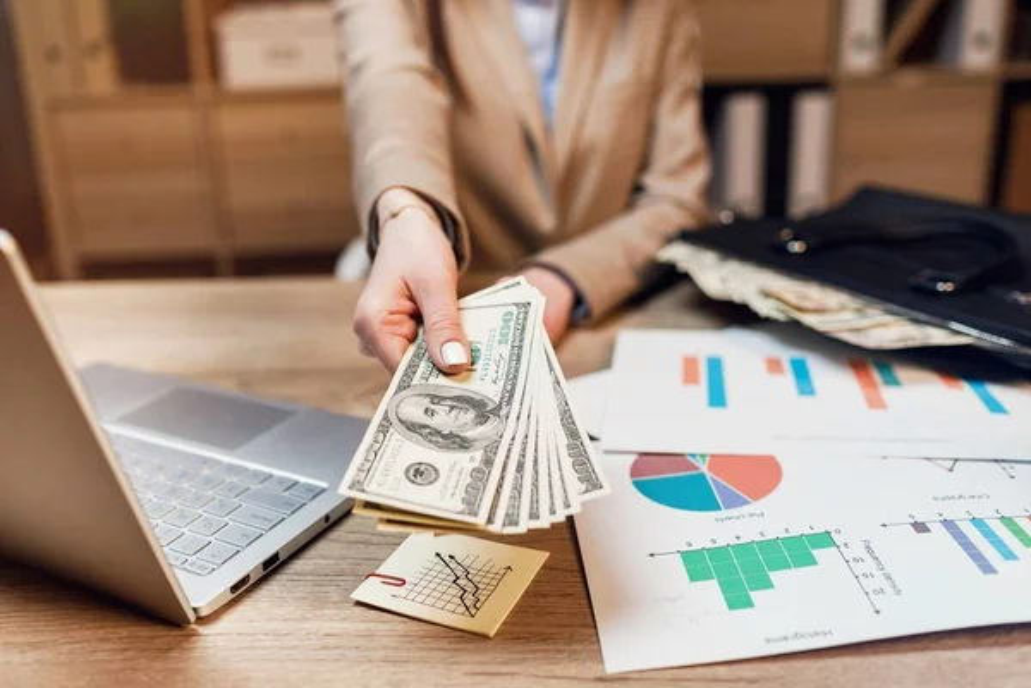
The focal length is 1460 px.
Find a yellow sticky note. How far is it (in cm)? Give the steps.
Location: (452, 582)
Opposite edges: (351, 594), (535, 575)
Span in pixels = √((535 - 351)² + (594 - 575)²) = 185 px
True span ≈ 9.7 cm
Depth = focal length × true span / span in pixels = 1460 × 9.7 / 185 = 76.6 cm
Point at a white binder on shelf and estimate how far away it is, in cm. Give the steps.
Location: (810, 153)
Opposite edges: (805, 215), (815, 92)
Span in pixels = √((815 - 805)² + (215 - 92)²) = 123 px
True span ≈ 20.7 cm
Depth = focal length × true span / span in pixels = 1460 × 20.7 / 123 = 245.7 cm
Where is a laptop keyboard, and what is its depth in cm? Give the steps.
Location: (208, 503)
Opposite edges: (126, 475), (286, 518)
Span in pixels = √((286 - 126)² + (518 - 475)²) = 166 px
True span ≈ 9.4 cm
Depth = focal length × true span / span in pixels = 1460 × 9.4 / 166 = 82.7 cm
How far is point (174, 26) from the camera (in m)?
2.545
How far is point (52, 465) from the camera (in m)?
0.696
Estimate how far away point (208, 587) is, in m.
0.751
